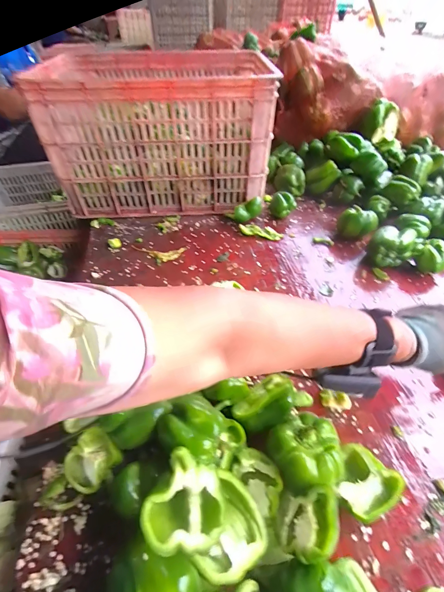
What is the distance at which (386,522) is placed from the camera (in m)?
0.315

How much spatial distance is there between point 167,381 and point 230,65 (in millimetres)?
890

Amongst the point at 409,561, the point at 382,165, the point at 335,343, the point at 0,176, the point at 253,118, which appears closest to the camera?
the point at 335,343

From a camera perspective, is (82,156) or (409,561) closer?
(409,561)

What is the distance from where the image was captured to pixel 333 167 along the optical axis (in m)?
0.723

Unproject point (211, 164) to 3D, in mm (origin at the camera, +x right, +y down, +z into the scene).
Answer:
(-23, -287, 633)

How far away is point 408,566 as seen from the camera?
0.291 m

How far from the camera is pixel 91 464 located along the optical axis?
31.8 centimetres

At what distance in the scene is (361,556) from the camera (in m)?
0.296

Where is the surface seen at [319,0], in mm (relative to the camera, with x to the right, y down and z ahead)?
(579, -1756, 1717)

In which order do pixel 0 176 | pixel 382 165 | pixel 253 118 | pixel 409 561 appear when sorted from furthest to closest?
pixel 0 176 → pixel 382 165 → pixel 253 118 → pixel 409 561

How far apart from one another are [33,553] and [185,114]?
2.295ft

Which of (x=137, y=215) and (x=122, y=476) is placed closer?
(x=122, y=476)

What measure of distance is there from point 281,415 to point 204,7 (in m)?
2.089

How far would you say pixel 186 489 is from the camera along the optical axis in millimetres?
264

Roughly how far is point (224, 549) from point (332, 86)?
1.048 m

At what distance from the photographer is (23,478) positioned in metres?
0.429

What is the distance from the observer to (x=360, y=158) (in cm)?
71.0

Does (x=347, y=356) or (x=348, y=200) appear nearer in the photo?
(x=347, y=356)

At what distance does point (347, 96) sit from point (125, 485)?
3.343ft

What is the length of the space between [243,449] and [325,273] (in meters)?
0.386

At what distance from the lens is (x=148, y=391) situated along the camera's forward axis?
0.205 meters

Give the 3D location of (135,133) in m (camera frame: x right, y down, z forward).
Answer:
(-0.197, -0.369, 0.655)
